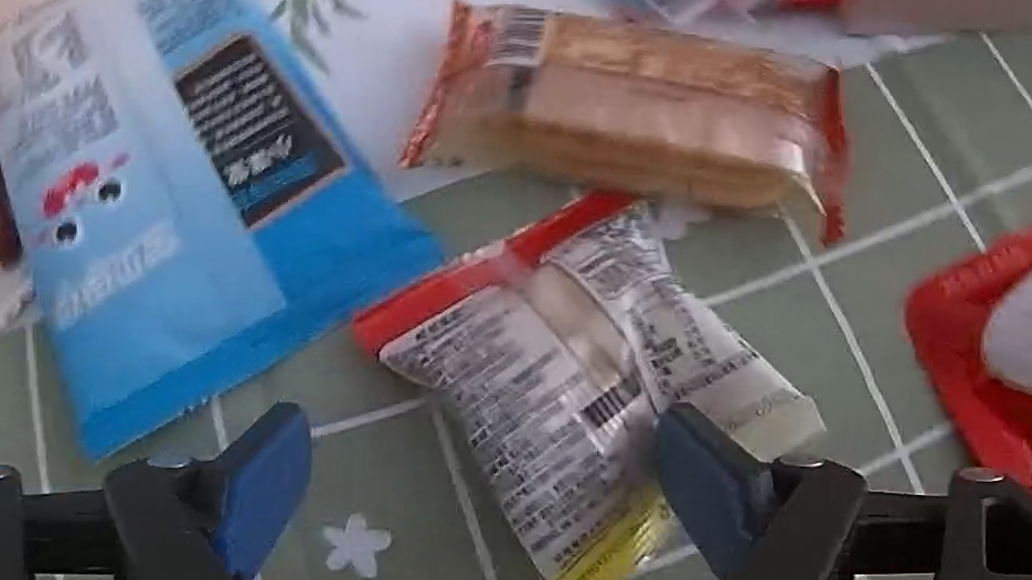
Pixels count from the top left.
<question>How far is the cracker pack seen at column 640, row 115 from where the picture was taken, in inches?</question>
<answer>7.2 in</answer>
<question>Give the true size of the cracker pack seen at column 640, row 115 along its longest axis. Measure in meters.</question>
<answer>0.104 m</answer>
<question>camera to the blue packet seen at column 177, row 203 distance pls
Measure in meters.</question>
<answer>0.186 m</answer>
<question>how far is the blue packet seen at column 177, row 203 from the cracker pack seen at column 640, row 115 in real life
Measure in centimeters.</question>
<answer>11.0 cm</answer>
